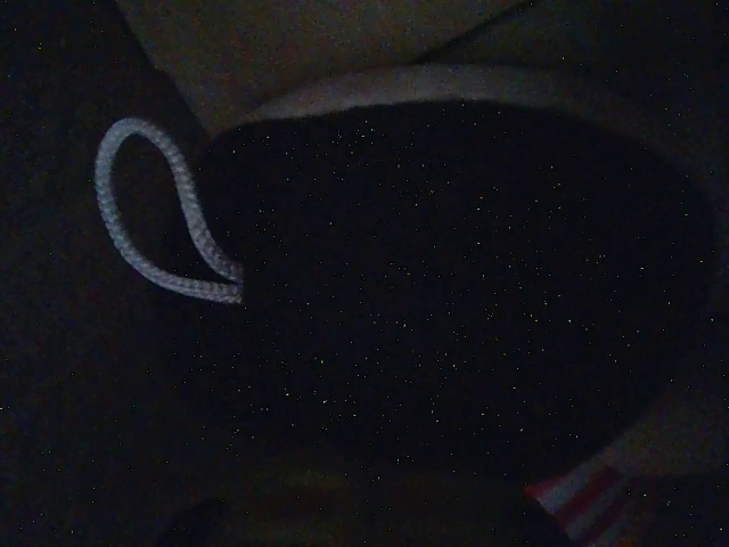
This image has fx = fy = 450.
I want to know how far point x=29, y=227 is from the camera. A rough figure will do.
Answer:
0.16 meters
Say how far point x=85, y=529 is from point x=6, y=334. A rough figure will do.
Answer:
0.07 meters
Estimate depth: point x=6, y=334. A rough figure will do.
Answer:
0.15 meters
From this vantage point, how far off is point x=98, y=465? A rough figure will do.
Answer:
0.16 meters
